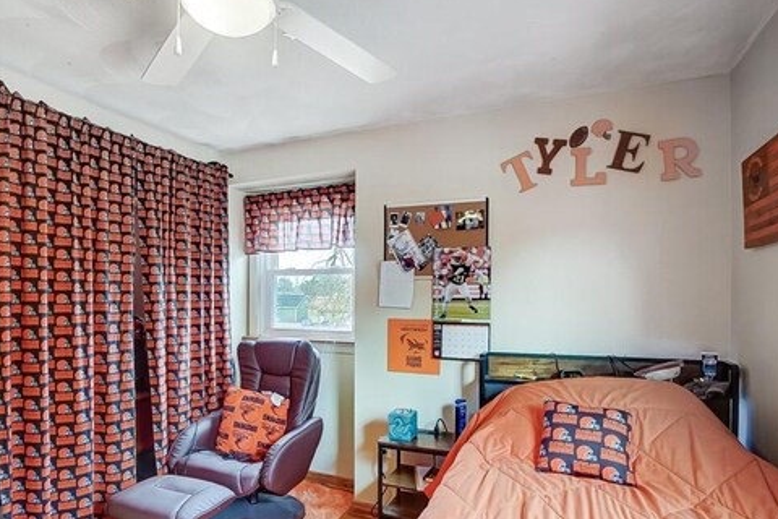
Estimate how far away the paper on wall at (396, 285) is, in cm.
271.1
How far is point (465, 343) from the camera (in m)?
2.55
